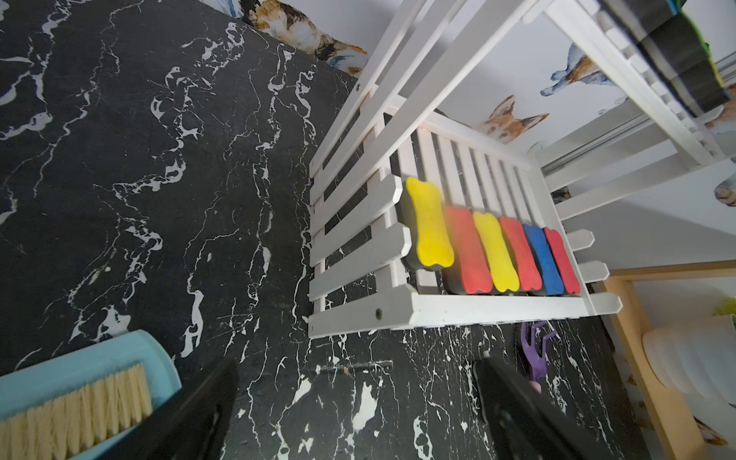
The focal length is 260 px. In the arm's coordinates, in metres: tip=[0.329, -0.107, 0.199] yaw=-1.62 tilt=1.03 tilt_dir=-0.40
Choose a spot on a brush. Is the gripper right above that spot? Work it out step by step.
Brush: at (82, 417)
Going straight down, the gripper lands at: (260, 366)
Offset right in the image ~ -0.112 m
Offset up in the image ~ -0.029 m
Image right, in the arm's axes = (cos(yaw), sin(yaw)) = (cos(-1.62), sin(-1.62)) = (-0.049, -0.999)
Image up, in the arm's axes = (-sin(yaw), cos(yaw)) = (0.999, -0.049)
Move = offset right * image right + offset up * image up = -0.112 * (-0.049, -0.999) + (-0.029) * (0.999, -0.049) = (-0.023, 0.113) m
Target = tip + move = (0.329, -0.107) + (-0.023, 0.113) = (0.306, 0.006) m
Distance to move = sqrt((-0.023)**2 + 0.113**2) = 0.115 m
Lined up (within 0.02 m)? 0.115 >= 0.02, so no
